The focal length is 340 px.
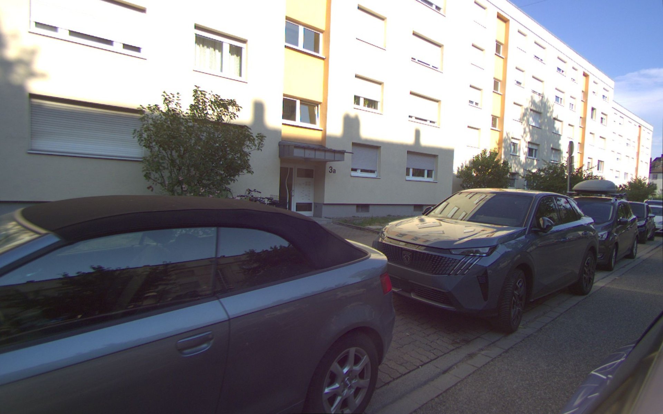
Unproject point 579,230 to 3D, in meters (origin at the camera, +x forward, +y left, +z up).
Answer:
(5.24, -3.85, -0.40)

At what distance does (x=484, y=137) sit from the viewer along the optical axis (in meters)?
25.1

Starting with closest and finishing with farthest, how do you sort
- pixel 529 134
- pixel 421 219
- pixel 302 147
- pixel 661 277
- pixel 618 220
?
pixel 421 219 < pixel 661 277 < pixel 618 220 < pixel 302 147 < pixel 529 134

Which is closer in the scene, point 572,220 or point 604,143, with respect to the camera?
point 572,220

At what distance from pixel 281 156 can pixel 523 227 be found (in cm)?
962

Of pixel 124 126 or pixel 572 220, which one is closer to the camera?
pixel 572 220

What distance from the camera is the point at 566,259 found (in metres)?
4.82

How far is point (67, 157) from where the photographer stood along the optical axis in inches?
345

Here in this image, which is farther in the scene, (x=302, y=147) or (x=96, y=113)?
(x=302, y=147)

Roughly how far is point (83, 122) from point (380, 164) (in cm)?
1095

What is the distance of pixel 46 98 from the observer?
8598 millimetres

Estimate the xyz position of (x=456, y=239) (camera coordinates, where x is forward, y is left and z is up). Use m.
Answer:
(3.83, -1.44, -0.39)

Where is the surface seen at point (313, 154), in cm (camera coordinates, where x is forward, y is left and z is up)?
(1198, 47, 163)

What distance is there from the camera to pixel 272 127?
39.9 ft

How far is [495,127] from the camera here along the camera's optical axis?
87.1 feet

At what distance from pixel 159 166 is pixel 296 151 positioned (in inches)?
180

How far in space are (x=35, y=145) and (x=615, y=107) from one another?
6677 centimetres

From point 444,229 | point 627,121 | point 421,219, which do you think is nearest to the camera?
point 444,229

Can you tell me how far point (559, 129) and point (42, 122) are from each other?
3903cm

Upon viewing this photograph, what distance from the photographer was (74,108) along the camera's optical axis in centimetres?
893

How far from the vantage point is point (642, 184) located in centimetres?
5006

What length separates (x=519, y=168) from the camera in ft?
93.9

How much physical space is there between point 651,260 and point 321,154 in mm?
9812
